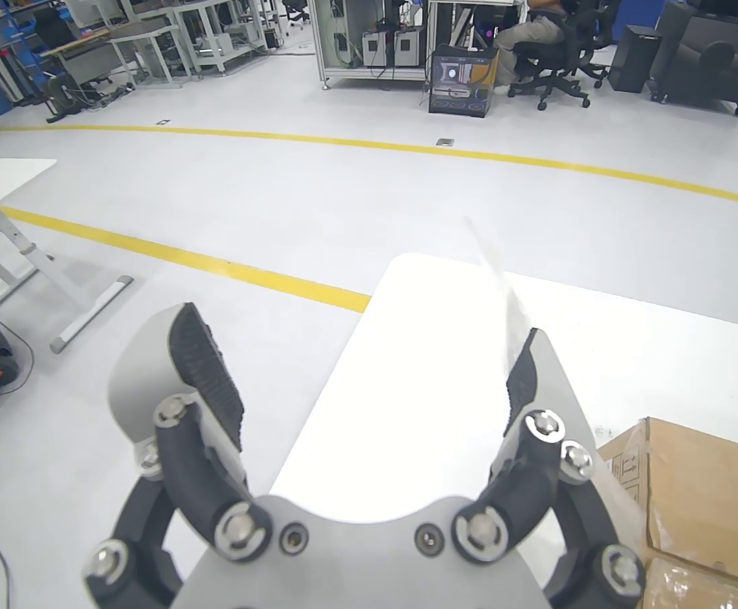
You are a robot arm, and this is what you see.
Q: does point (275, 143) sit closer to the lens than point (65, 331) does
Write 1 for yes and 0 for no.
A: 0
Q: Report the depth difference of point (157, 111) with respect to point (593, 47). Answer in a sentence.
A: Relative to the camera, point (157, 111) is deeper than point (593, 47) by 0.85 meters.
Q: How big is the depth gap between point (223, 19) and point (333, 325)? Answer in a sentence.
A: The range offset of point (223, 19) beyond point (333, 325) is 2.69 meters.
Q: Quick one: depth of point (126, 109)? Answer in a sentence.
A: From where the picture was taken, point (126, 109) is about 3.52 meters away.
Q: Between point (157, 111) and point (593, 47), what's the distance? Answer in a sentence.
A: Measured in 3D, the distance from point (157, 111) to point (593, 47) is 4.18 meters.
